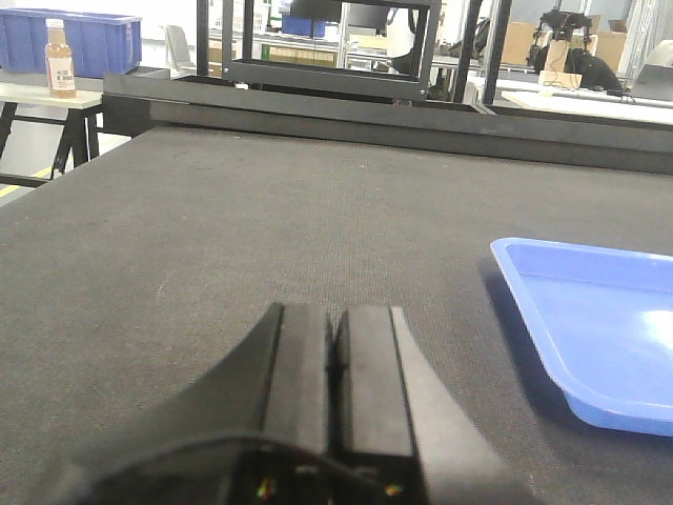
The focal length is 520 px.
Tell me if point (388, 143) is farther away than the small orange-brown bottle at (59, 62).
nope
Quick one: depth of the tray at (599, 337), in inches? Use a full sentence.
From where the picture was taken, the tray at (599, 337) is about 17.1 inches away.
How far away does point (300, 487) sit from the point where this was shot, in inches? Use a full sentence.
The camera is separated from point (300, 487) by 2.8 inches.
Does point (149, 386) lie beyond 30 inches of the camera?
nope
